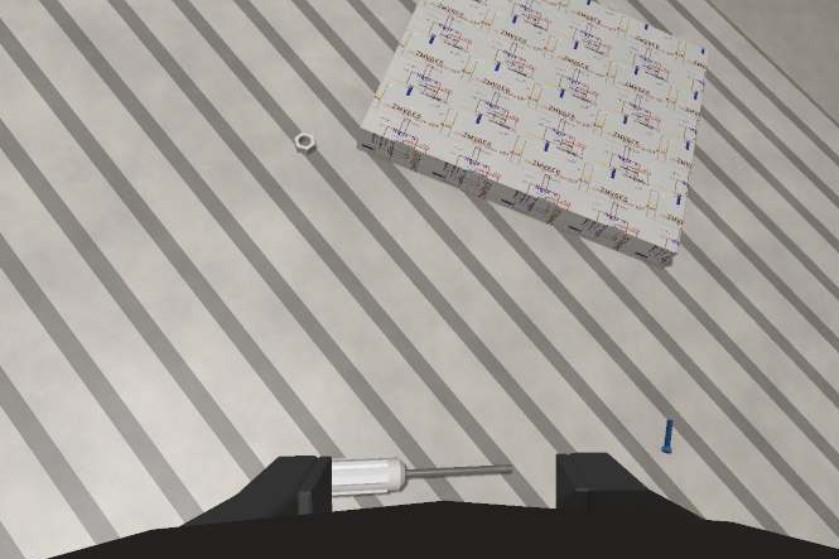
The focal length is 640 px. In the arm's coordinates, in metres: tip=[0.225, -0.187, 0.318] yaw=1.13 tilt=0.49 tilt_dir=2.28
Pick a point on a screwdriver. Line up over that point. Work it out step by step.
Screwdriver: at (389, 475)
Going straight down, the gripper lands at: (347, 527)
Gap right in the image ≈ 0.021 m
Gap up in the image ≈ 0.026 m
Image right, in the arm's axes = (cos(yaw), sin(yaw)) = (cos(1.13), sin(1.13)) = (0.427, 0.904)
Image up, in the arm's axes = (-sin(yaw), cos(yaw)) = (-0.904, 0.427)
Move = gap right × image right + gap up × image up = 0.021 × (0.427, 0.904) + 0.026 × (-0.904, 0.427) = (-0.015, 0.030) m
Target = tip + move = (0.225, -0.187) + (-0.015, 0.030) = (0.210, -0.157) m
Length of the move = √((-0.015)² + 0.030²) = 0.034 m
Lined up before moving (within 0.02 m)? 0.034 ≥ 0.02, so no
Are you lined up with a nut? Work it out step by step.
Nut: at (307, 139)
Going straight down, the gripper lands at: (347, 527)
Gap right in the image ≈ -0.043 m
Gap up in the image ≈ 0.254 m
Image right, in the arm's axes = (cos(yaw), sin(yaw)) = (cos(1.13), sin(1.13)) = (0.427, 0.904)
Image up, in the arm's axes = (-sin(yaw), cos(yaw)) = (-0.904, 0.427)
Move = gap right × image right + gap up × image up = -0.043 × (0.427, 0.904) + 0.254 × (-0.904, 0.427) = (-0.248, 0.070) m
Target = tip + move = (0.225, -0.187) + (-0.248, 0.070) = (-0.023, -0.117) m
Length of the move = √((-0.248)² + 0.070²) = 0.258 m
Lined up (within 0.02 m)? 0.258 ≥ 0.02, so no
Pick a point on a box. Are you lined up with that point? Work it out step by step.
Box: at (543, 105)
Going straight down, the gripper lands at: (347, 527)
Gap right in the image ≈ 0.128 m
Gap up in the image ≈ 0.295 m
Image right, in the arm's axes = (cos(yaw), sin(yaw)) = (cos(1.13), sin(1.13)) = (0.427, 0.904)
Image up, in the arm's axes = (-sin(yaw), cos(yaw)) = (-0.904, 0.427)
Move = gap right × image right + gap up × image up = 0.128 × (0.427, 0.904) + 0.295 × (-0.904, 0.427) = (-0.212, 0.242) m
Target = tip + move = (0.225, -0.187) + (-0.212, 0.242) = (0.013, 0.055) m
Length of the move = √((-0.212)² + 0.242²) = 0.322 m
Lined up (within 0.02 m)? 0.322 ≥ 0.02, so no
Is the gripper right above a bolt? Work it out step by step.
Bolt: at (668, 437)
Going straight down, the gripper lands at: (347, 527)
Gap right in the image ≈ 0.207 m
Gap up in the image ≈ 0.055 m
Image right, in the arm's axes = (cos(yaw), sin(yaw)) = (cos(1.13), sin(1.13)) = (0.427, 0.904)
Image up, in the arm's axes = (-sin(yaw), cos(yaw)) = (-0.904, 0.427)
Move = gap right × image right + gap up × image up = 0.207 × (0.427, 0.904) + 0.055 × (-0.904, 0.427) = (0.039, 0.211) m
Target = tip + move = (0.225, -0.187) + (0.039, 0.211) = (0.264, 0.024) m
Length of the move = √(0.039² + 0.211²) = 0.215 m
Lined up (within 0.02 m)? 0.215 ≥ 0.02, so no
